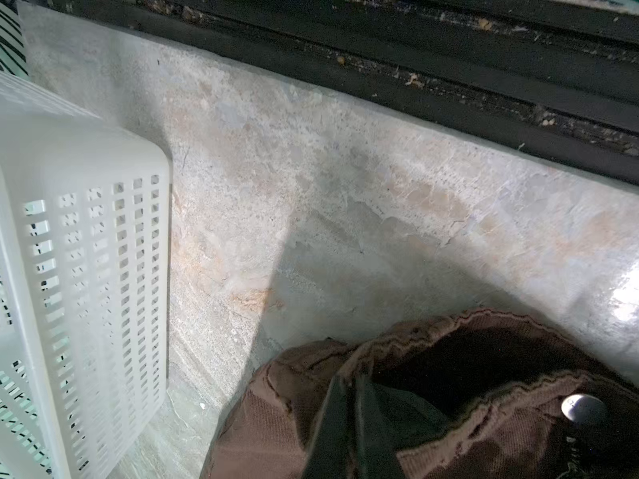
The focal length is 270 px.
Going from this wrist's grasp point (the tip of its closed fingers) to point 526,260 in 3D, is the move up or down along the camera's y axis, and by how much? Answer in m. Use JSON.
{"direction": "up", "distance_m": 0.039}

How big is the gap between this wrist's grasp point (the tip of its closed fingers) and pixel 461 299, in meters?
0.087

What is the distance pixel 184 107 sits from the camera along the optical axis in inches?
8.08

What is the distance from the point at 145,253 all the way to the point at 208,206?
0.190 feet

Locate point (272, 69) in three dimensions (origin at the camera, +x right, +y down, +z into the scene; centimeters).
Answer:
(-3.0, -10.5, 17.9)

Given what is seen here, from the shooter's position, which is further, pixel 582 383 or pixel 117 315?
pixel 117 315

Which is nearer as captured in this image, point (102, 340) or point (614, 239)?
point (614, 239)

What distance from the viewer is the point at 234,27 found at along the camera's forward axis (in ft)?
0.631

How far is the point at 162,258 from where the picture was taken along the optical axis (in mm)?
245

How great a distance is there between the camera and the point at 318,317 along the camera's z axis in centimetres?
19.8

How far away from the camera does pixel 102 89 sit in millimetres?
244

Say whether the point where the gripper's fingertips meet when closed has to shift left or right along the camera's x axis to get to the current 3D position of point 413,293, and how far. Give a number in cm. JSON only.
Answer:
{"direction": "right", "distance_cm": 4.8}

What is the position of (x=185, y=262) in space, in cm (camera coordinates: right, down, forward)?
(-11.8, 1.9, 25.6)

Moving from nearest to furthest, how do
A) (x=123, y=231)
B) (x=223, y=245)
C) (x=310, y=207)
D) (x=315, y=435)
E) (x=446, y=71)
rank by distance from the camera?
1. (x=315, y=435)
2. (x=446, y=71)
3. (x=310, y=207)
4. (x=123, y=231)
5. (x=223, y=245)

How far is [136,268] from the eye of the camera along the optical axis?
8.62 inches

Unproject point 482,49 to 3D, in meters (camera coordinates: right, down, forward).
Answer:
(0.096, -0.105, 0.147)

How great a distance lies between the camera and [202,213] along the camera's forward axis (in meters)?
0.227

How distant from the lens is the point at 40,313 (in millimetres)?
158

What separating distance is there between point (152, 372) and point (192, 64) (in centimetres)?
26.2

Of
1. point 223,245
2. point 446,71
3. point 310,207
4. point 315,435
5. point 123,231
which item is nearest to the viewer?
point 315,435

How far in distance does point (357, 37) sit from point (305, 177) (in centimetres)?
8.1

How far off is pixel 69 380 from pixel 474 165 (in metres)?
0.268

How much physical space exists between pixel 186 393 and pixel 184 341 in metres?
0.071

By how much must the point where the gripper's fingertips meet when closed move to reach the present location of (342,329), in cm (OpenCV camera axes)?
(0.8, 1.1, 9.6)

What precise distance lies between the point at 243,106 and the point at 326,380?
162 millimetres

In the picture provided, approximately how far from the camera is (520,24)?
0.137m

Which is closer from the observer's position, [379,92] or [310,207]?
[379,92]
